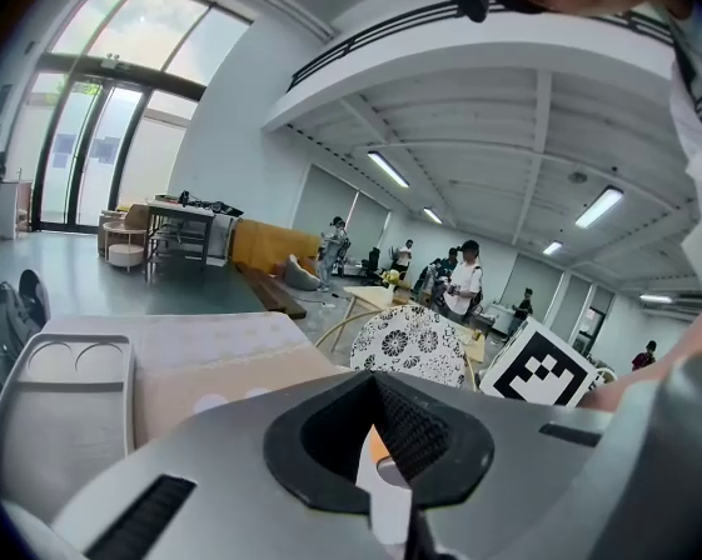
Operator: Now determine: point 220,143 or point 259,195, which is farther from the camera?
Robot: point 259,195
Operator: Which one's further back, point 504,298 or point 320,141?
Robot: point 504,298
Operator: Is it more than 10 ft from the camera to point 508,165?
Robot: no
